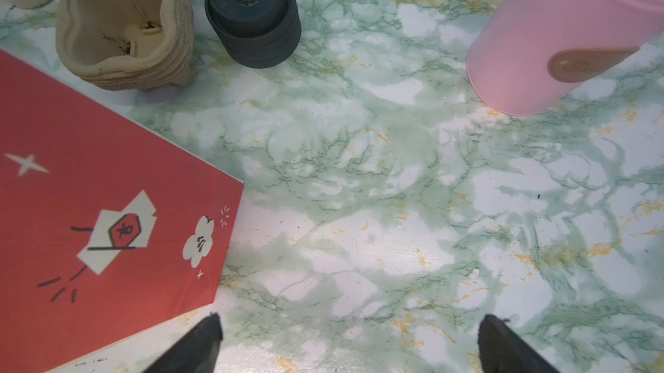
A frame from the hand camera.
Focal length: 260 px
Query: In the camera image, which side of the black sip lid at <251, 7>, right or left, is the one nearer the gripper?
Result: right
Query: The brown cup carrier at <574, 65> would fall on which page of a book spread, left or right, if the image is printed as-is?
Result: right
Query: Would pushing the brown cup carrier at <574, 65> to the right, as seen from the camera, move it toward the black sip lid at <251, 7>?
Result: no
